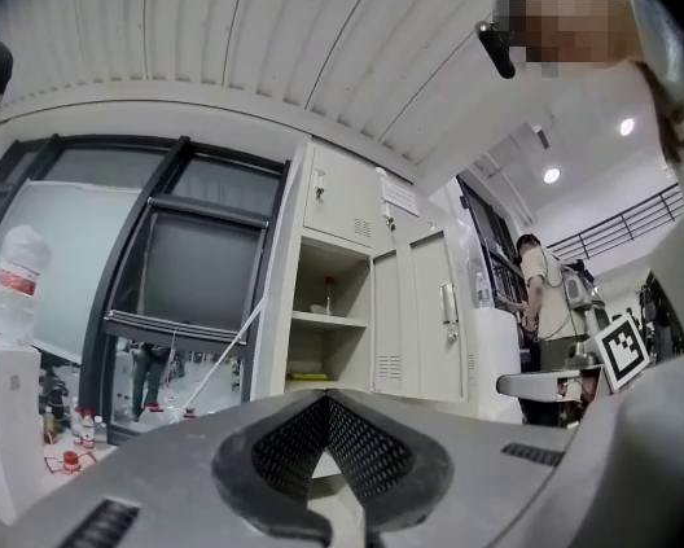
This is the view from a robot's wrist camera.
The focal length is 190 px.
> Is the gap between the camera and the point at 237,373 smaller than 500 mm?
No.
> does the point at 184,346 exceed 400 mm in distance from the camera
Yes.
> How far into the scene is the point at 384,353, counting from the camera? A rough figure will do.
517 mm.
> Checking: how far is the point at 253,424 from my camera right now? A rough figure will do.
63 mm.
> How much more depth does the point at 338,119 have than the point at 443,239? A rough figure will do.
1051 mm.
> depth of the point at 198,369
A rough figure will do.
894 mm.
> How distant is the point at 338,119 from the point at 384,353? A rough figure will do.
1923 mm.
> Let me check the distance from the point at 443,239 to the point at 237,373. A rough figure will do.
1255 mm.
